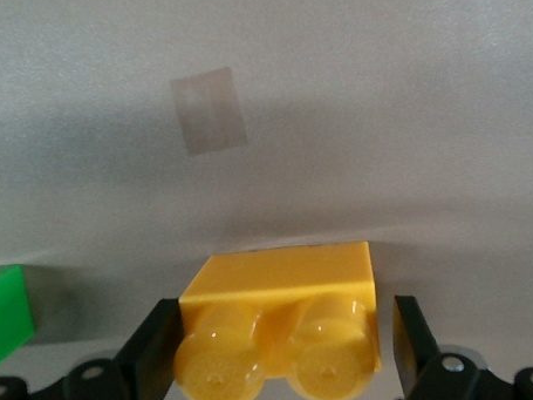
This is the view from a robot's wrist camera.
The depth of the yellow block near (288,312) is 0.142 metres.
